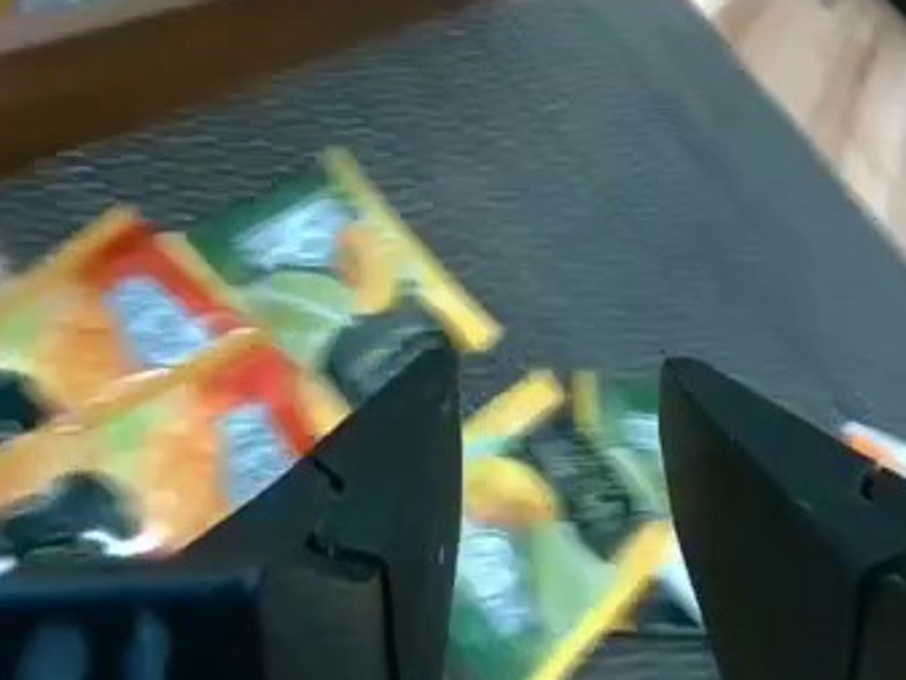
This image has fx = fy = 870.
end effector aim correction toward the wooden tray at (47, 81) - 11.1 cm left / 2.2 cm up.
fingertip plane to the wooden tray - 9.8 cm.
